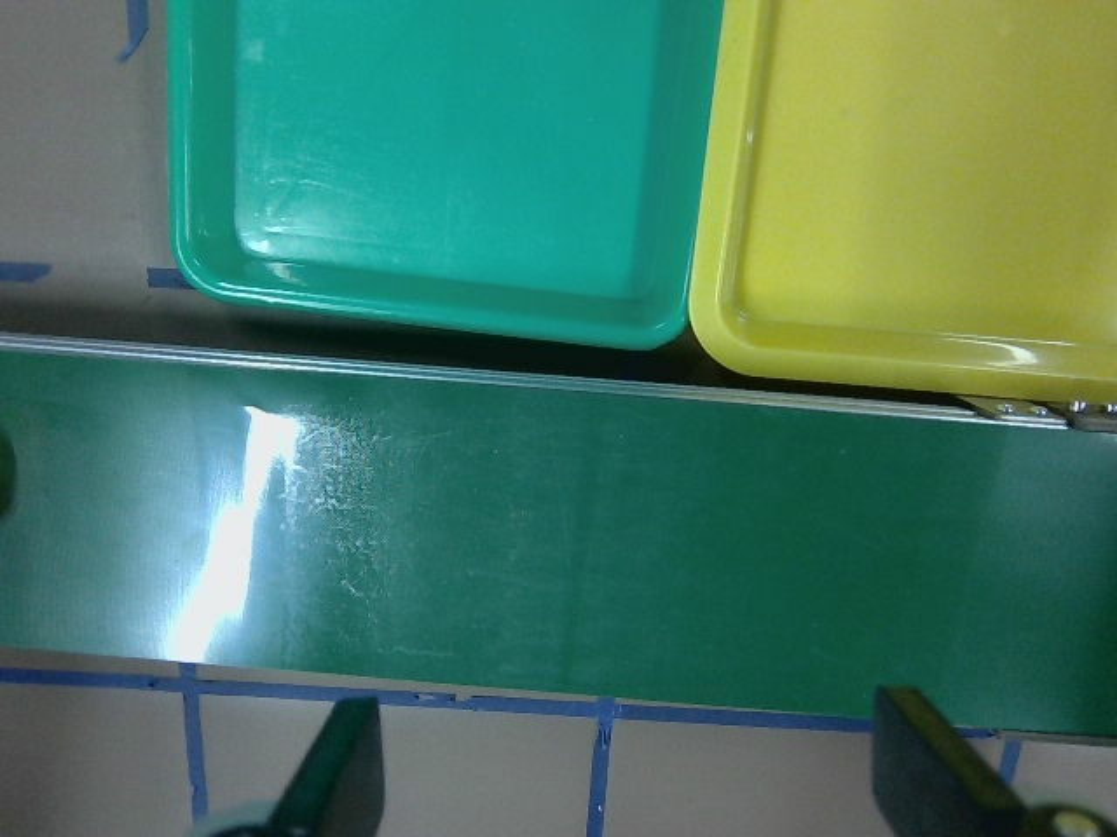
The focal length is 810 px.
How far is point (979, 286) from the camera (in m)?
0.398
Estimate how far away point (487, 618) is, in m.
0.377
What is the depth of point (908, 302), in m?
0.401
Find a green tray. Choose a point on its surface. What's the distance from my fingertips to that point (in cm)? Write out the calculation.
Where the fingertips would meet: at (621, 710), depth: about 16.0 cm
Green tray: at (475, 166), depth: about 39.1 cm
Ahead = object depth - fingertip depth = 39.1 - 16.0 = 23.1 cm
Right of the fingertips: about -5.3 cm
Down from the fingertips: about -17.9 cm
Total distance = sqrt(ahead^2 + right^2 + down^2) = sqrt(23.1^2 + (-5.3)^2 + (-17.9)^2) = 29.7 cm
